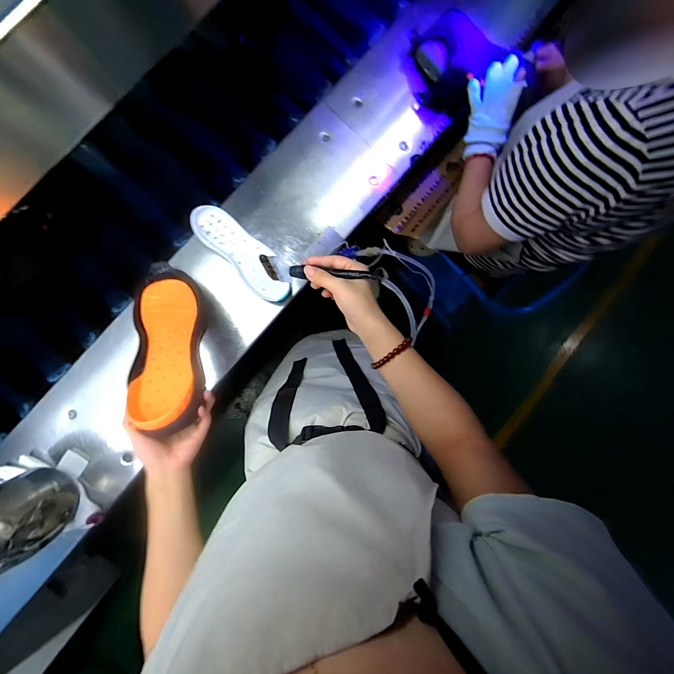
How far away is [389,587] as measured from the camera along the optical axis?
16.1 cm

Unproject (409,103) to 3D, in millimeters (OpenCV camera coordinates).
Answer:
(158, -506, 656)

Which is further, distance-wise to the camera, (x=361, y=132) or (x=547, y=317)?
(x=547, y=317)

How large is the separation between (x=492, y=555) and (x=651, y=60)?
0.576m

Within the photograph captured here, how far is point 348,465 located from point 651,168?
53.4cm

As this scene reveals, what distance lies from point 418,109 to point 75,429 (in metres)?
0.971

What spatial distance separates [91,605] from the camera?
0.963 meters

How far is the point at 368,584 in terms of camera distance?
0.165 m

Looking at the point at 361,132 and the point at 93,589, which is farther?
the point at 93,589

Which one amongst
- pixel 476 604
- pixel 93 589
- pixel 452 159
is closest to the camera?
pixel 476 604

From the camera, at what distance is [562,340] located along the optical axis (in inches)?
51.62

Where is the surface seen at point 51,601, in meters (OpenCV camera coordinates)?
(-0.831, 0.770, 0.881)

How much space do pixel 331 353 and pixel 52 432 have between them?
1.865 ft

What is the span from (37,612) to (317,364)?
3.551ft

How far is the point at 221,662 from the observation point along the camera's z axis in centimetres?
16.0

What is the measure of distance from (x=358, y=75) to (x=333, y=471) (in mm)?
769

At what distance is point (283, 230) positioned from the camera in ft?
2.121

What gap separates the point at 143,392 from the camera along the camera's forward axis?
0.437 meters

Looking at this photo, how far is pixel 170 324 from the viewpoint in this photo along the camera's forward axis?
1.650 ft

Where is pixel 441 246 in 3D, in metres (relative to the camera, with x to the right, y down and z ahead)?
(0.266, -0.230, 0.772)

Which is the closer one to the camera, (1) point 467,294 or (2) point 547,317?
(1) point 467,294

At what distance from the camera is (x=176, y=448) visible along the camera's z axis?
0.426m

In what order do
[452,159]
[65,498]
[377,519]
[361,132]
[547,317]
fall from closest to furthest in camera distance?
[377,519] < [65,498] < [361,132] < [452,159] < [547,317]
